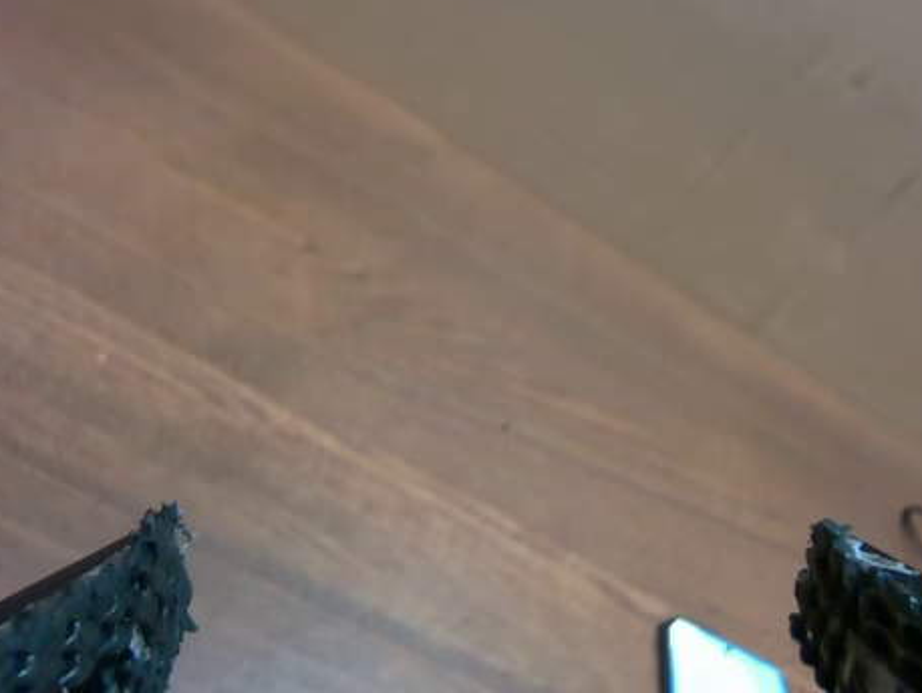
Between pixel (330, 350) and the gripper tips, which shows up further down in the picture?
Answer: The gripper tips.
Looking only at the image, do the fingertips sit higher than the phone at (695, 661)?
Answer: Yep.
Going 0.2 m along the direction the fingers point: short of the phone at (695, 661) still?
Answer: Nope.
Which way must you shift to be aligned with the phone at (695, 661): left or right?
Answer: right
